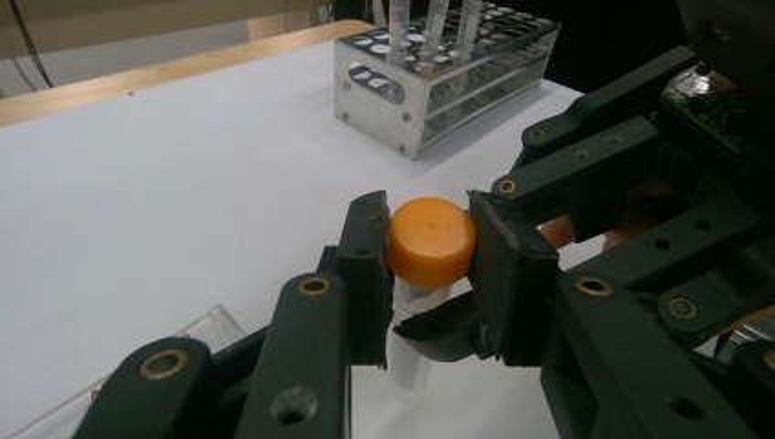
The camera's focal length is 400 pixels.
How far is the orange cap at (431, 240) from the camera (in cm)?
11.1
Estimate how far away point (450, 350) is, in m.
0.110
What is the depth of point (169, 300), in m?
0.219
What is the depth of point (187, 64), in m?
0.482
